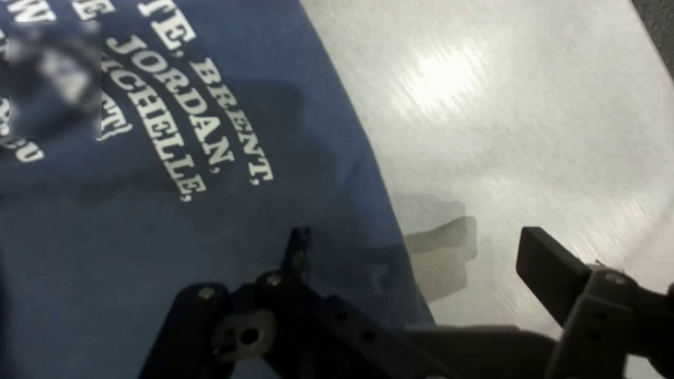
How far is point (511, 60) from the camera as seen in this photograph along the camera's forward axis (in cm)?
17.1

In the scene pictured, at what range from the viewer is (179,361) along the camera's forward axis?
3.29 inches

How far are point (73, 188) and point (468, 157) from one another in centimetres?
16.2

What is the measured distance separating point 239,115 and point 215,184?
0.095ft

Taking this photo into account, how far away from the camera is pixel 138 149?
0.475ft

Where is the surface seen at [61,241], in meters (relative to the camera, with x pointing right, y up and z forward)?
(-0.104, -0.019, 0.145)

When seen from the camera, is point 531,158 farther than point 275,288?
Yes

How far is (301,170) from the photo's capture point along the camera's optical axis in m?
0.156

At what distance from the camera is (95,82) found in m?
0.141

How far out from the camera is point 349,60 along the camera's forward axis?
160mm

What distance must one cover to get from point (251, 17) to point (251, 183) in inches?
2.50

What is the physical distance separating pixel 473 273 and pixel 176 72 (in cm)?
16.1

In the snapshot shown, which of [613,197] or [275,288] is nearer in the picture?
[275,288]

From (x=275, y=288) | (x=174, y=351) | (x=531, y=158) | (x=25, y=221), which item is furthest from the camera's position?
(x=531, y=158)

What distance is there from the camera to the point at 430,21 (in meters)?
0.162

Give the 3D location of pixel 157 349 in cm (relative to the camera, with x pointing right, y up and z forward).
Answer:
(-4.1, -3.6, 8.8)

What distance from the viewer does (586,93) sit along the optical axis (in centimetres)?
17.9

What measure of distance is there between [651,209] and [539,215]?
2.46 inches

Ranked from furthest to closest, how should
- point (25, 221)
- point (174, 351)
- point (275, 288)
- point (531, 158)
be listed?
point (531, 158), point (25, 221), point (275, 288), point (174, 351)

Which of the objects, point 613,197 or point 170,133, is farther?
point 613,197

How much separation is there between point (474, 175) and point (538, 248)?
0.048m

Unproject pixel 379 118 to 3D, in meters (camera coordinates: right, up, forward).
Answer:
(0.018, 0.031, 0.167)

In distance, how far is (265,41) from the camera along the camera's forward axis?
0.148 meters
